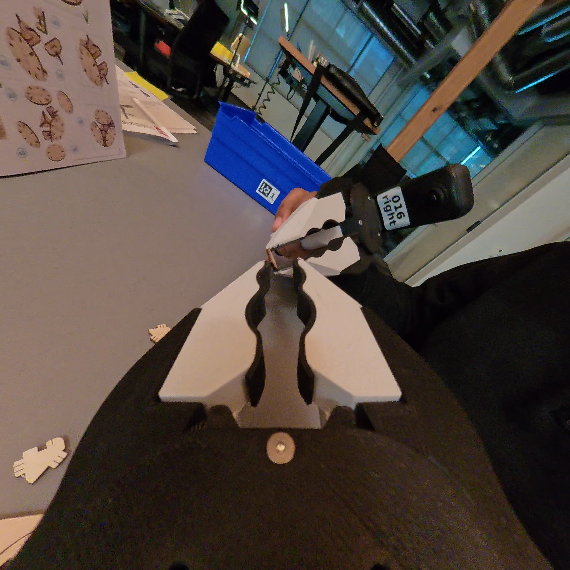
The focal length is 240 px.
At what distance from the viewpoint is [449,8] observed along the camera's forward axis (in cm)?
316.0

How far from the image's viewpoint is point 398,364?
0.238ft

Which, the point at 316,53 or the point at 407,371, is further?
the point at 316,53

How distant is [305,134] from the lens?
1581 mm

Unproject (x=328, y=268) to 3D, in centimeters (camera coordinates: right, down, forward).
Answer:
(3.4, -1.3, 19.0)

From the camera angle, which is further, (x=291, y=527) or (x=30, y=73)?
(x=30, y=73)

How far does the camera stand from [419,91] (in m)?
4.71

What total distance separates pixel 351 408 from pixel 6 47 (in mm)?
323

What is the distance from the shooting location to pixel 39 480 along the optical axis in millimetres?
108

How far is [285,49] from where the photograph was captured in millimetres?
1345

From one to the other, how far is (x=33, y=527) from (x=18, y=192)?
0.750 ft

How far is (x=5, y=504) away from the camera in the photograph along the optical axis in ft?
0.33

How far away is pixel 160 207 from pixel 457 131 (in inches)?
254.93

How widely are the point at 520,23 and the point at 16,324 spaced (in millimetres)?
3419

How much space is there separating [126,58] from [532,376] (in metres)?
3.26

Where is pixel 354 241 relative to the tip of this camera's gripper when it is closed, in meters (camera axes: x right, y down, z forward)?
(0.067, -0.027, 0.078)

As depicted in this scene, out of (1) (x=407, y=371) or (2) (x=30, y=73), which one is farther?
(2) (x=30, y=73)

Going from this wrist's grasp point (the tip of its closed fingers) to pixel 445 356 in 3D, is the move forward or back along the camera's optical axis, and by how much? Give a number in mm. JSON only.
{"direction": "forward", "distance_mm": 170}

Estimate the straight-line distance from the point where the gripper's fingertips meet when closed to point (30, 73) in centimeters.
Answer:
26.2

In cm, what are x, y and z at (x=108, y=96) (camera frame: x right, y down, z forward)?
(-19.8, -21.1, 26.8)

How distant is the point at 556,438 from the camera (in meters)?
0.21

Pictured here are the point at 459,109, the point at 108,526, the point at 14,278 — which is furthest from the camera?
the point at 459,109

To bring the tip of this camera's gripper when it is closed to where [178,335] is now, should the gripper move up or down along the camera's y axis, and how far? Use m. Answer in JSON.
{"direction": "down", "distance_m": 0.032}

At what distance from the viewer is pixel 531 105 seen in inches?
123.12

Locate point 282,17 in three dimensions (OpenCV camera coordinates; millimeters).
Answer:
(-35, -4178, 3737)

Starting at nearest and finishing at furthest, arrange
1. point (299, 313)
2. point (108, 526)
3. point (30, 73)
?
point (108, 526) < point (299, 313) < point (30, 73)

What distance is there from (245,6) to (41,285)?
424.4 centimetres
